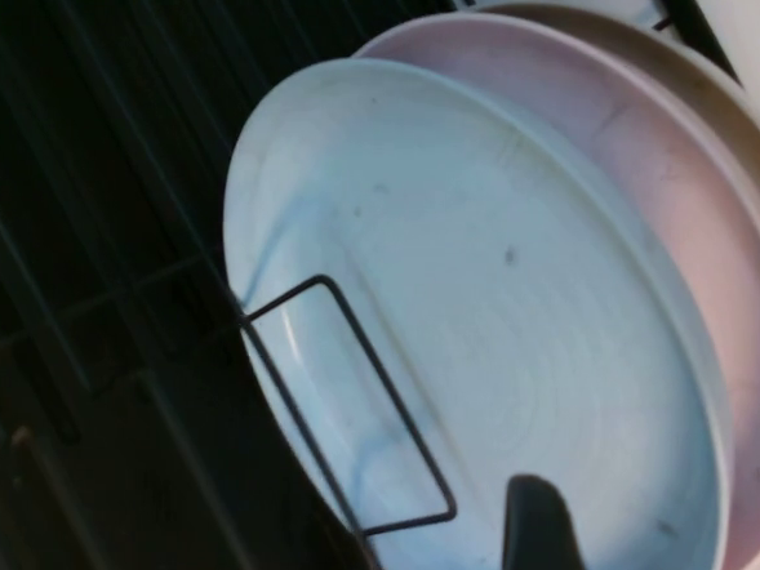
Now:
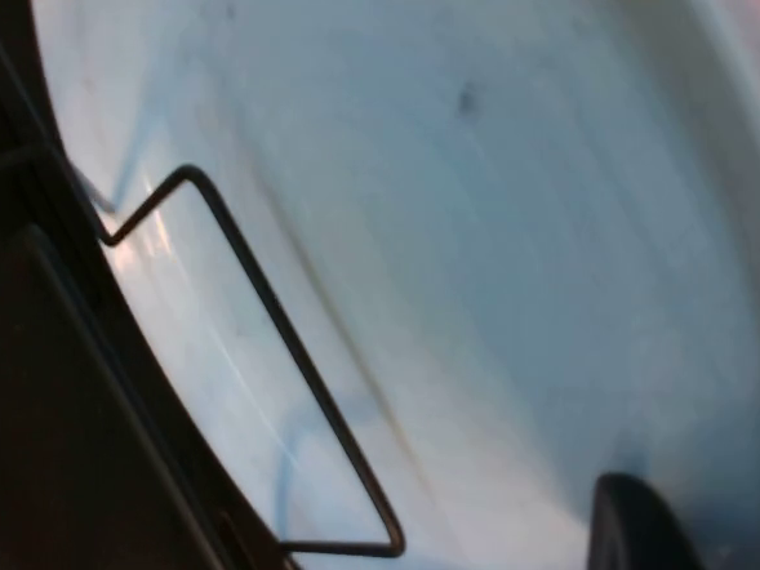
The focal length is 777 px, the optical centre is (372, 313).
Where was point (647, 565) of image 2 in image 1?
on the gripper
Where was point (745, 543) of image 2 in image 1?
on the gripper
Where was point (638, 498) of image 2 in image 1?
on the gripper
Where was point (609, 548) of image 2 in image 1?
on the gripper
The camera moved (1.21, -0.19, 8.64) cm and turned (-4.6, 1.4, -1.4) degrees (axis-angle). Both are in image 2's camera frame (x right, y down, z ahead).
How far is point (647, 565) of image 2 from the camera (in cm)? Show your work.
Same point in image 1: it moves with the camera, so can't triangulate
Depth by eye: about 8.7 cm
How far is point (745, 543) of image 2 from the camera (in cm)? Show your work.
Same point in image 1: it moves with the camera, so can't triangulate
Depth by eye: about 10.9 cm
